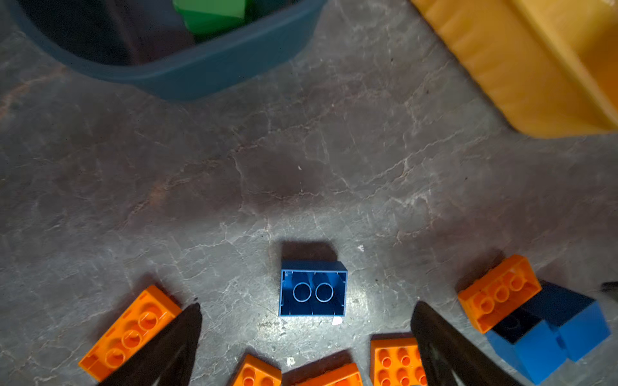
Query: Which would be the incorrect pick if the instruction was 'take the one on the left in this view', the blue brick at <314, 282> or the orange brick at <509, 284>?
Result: the orange brick
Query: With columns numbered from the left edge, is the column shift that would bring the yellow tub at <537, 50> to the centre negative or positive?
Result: negative
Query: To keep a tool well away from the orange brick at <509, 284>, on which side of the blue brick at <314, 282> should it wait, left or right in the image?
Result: left
